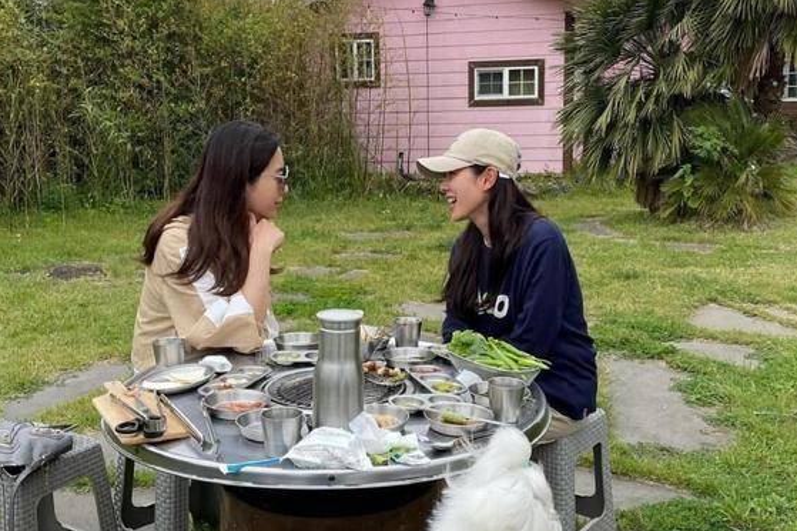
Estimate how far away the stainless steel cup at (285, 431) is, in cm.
216.6
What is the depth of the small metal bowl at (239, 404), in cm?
250.2
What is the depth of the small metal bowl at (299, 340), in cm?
312.9
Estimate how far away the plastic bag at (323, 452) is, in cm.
205.7
